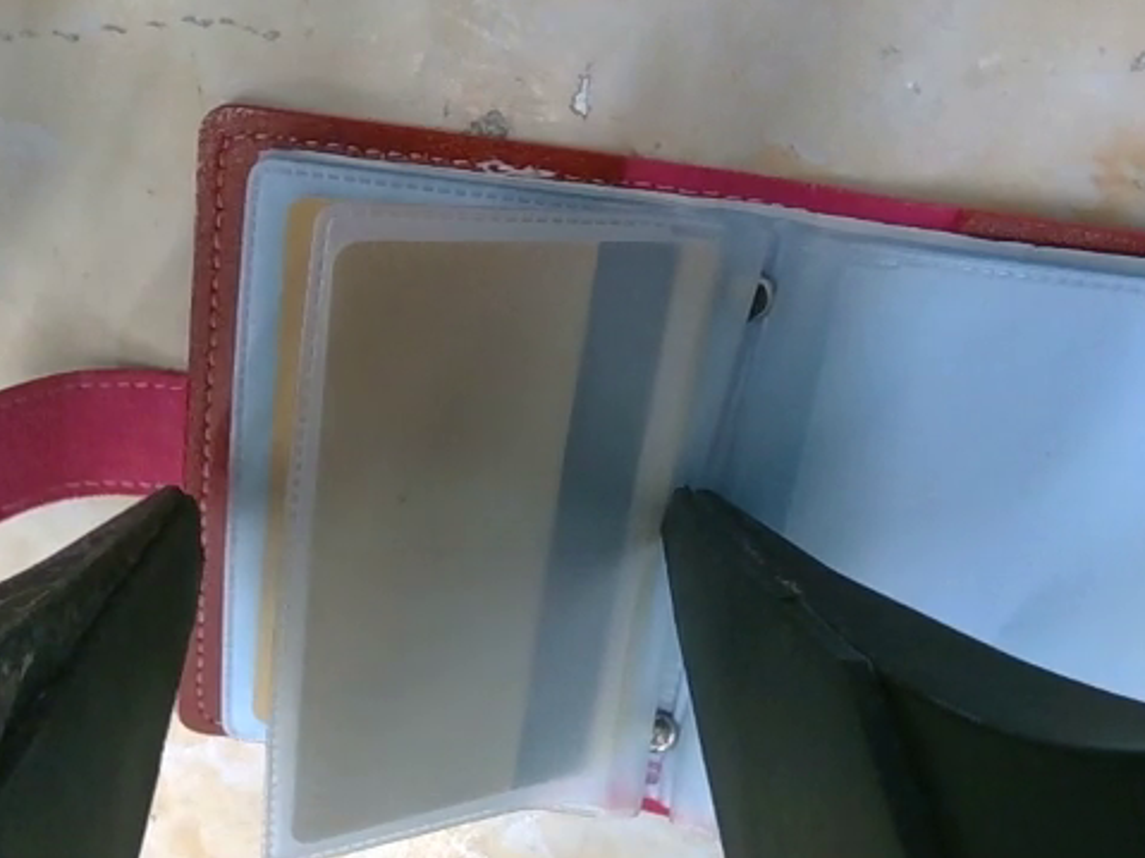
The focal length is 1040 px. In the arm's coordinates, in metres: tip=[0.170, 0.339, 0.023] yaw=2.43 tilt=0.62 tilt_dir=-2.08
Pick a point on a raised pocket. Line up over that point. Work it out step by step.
Raised pocket: pixel (323, 799)
Where the gripper would land: (436, 505)
Offset right in the image: about -0.014 m
Offset up in the image: about -0.041 m
Image right, in the arm's axes = (cos(yaw), sin(yaw)) = (cos(2.43), sin(2.43)) = (-0.757, 0.653)
Image up, in the arm's axes = (-sin(yaw), cos(yaw)) = (-0.653, -0.757)
Move = offset right * image right + offset up * image up = -0.014 * (-0.757, 0.653) + (-0.041) * (-0.653, -0.757) = (0.037, 0.022) m
Goal = tip + move = (0.170, 0.339) + (0.037, 0.022) = (0.207, 0.361) m
Distance to move = sqrt(0.037^2 + 0.022^2) = 0.043 m
Already lined up (within 0.02 m)? 0.043 >= 0.02, so no
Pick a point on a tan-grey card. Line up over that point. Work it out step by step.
Tan-grey card: pixel (479, 405)
Where the gripper would land: (436, 505)
Offset right in the image: about 0.006 m
Offset up in the image: about 0.017 m
Image right, in the arm's axes = (cos(yaw), sin(yaw)) = (cos(2.43), sin(2.43)) = (-0.757, 0.653)
Image up, in the arm's axes = (-sin(yaw), cos(yaw)) = (-0.653, -0.757)
Move = offset right * image right + offset up * image up = 0.006 * (-0.757, 0.653) + 0.017 * (-0.653, -0.757) = (-0.016, -0.009) m
Goal = tip + move = (0.170, 0.339) + (-0.016, -0.009) = (0.154, 0.330) m
Distance to move = sqrt((-0.016)^2 + (-0.009)^2) = 0.018 m
Already lined up (within 0.02 m)? 0.018 < 0.02, so yes
